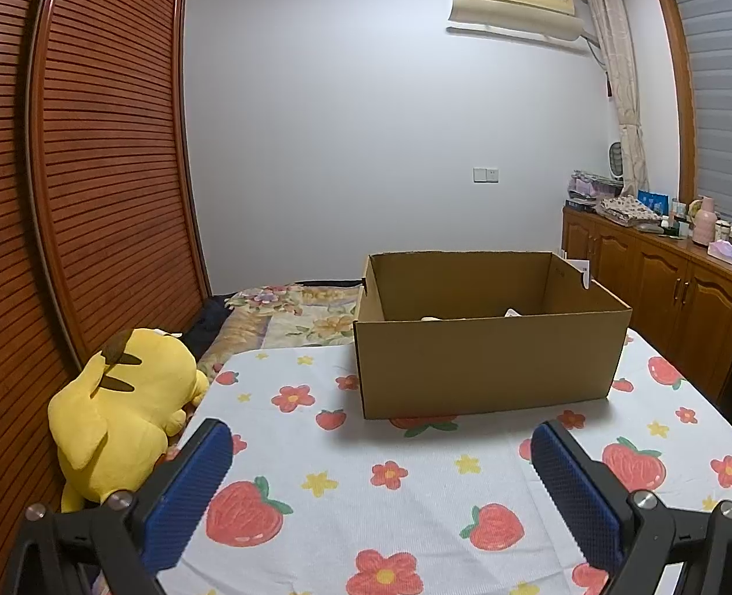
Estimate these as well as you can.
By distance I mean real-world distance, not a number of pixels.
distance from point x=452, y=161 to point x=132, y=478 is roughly 84.9 inches
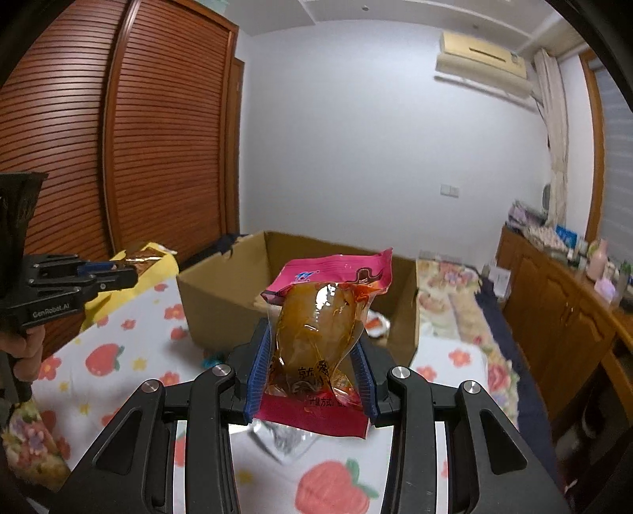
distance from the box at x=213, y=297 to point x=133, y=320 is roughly 10.1 inches
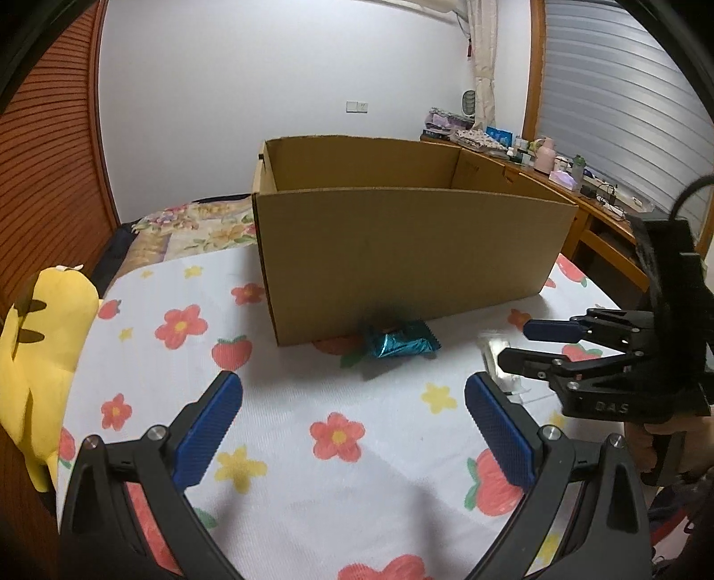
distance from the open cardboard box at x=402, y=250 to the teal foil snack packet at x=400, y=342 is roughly 2.6 inches
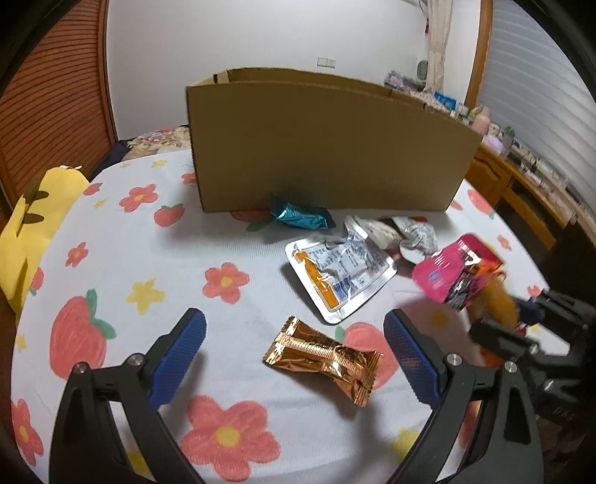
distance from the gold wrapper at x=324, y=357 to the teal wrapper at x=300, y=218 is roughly 4.5 inches
